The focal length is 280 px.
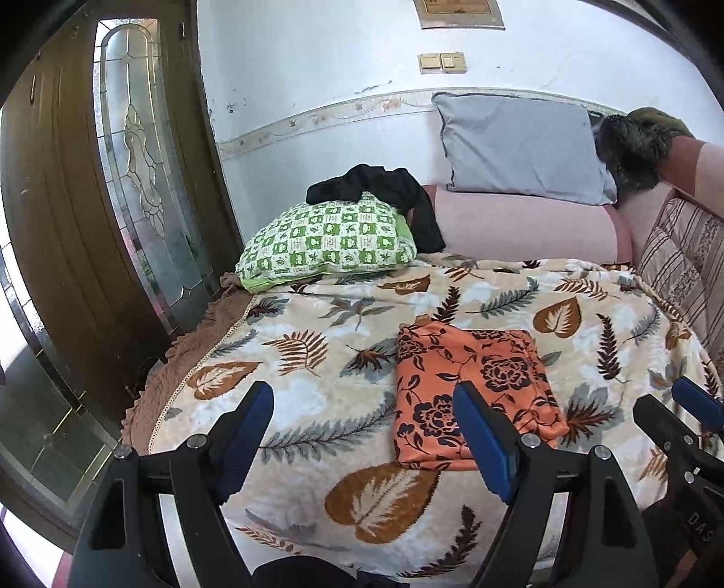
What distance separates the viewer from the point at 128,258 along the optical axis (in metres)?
0.72

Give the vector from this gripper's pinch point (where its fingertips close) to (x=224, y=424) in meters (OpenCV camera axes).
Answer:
(-0.046, 0.004, -0.051)

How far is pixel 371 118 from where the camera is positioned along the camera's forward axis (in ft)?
2.93

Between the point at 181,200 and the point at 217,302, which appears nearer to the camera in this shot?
the point at 217,302

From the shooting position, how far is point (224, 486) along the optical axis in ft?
0.20

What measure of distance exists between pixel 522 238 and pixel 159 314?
1.31 metres

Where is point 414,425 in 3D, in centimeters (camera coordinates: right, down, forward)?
(6.8, 14.4, 32.3)

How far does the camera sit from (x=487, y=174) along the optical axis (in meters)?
0.77

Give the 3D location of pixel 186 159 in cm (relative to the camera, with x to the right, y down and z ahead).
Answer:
(-76.1, -66.0, 90.1)

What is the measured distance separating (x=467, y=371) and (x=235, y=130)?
140.7 cm

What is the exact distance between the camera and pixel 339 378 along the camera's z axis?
19.20 inches

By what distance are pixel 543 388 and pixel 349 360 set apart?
35.1 centimetres

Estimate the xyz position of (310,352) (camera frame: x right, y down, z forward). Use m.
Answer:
(-0.106, 0.086, 0.569)

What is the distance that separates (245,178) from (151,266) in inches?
24.94

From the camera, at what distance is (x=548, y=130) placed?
62.7cm

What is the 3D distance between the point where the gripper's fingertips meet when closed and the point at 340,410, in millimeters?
320

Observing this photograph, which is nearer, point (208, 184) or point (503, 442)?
point (503, 442)

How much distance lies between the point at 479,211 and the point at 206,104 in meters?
1.29

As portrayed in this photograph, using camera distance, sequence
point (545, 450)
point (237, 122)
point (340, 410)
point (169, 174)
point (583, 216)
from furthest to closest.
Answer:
1. point (237, 122)
2. point (169, 174)
3. point (583, 216)
4. point (340, 410)
5. point (545, 450)

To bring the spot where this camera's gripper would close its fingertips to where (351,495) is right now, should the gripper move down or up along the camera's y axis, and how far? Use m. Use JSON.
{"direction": "down", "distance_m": 0.207}

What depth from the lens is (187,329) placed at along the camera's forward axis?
1031 mm

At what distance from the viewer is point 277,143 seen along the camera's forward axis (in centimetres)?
104.4

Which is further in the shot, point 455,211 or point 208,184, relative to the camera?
point 208,184

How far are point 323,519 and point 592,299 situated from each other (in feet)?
2.51

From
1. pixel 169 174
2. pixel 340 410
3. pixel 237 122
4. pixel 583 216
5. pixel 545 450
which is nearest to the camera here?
pixel 545 450

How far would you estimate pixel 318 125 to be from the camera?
961mm

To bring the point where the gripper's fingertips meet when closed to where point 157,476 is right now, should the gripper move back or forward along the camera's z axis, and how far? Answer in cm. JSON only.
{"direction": "back", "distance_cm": 7.6}
